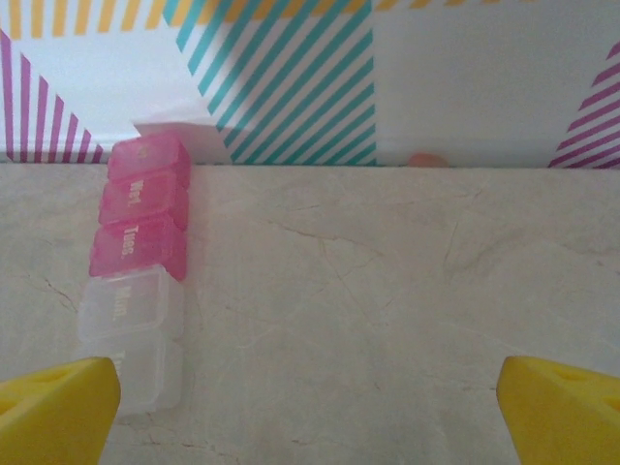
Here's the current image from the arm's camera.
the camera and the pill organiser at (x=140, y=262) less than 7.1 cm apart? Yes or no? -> no
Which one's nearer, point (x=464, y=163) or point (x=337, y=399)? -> point (x=337, y=399)
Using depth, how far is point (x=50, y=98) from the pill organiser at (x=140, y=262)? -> 12.3 cm
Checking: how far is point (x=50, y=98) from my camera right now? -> 21.5 cm
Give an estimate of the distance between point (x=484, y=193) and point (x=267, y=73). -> 11.8 cm
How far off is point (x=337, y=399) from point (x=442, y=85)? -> 13.9 cm
